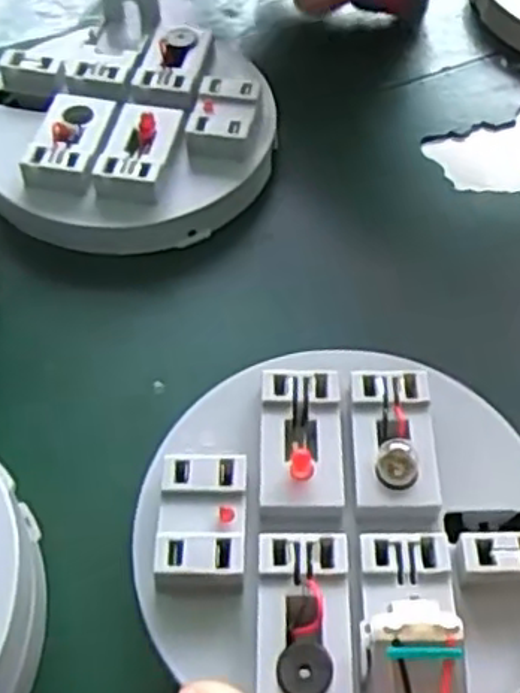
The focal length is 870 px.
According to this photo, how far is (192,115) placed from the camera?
0.950 feet

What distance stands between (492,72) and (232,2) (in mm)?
113

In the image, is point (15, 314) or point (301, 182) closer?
point (15, 314)

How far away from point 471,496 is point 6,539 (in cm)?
11.3

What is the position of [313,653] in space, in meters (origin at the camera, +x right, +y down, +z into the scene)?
(0.012, 0.067, 0.195)

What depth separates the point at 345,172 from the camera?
12.10 inches

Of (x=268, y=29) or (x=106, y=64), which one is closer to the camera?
(x=106, y=64)

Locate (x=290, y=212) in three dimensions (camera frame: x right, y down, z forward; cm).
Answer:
(1.1, -4.7, 29.8)

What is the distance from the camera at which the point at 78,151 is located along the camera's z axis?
27.8cm

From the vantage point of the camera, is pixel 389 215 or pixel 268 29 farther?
pixel 268 29

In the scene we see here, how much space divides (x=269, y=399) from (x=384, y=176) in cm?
11.6

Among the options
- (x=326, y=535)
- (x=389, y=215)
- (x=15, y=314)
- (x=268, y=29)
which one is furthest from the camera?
(x=268, y=29)

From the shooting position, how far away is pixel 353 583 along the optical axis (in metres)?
0.204

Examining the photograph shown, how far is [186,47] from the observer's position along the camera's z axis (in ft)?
1.012

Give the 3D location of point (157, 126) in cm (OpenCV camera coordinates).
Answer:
(-3.4, -7.4, 28.8)

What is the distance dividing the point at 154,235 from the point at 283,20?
0.127 metres

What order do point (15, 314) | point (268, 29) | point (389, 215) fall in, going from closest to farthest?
point (15, 314)
point (389, 215)
point (268, 29)

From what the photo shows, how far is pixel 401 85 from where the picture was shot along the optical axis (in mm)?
330

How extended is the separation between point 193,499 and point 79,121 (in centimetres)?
14.3

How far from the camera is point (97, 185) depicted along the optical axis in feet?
0.909

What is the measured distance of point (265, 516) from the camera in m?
0.213

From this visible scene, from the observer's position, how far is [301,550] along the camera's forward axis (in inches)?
8.17

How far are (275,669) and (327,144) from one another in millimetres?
187
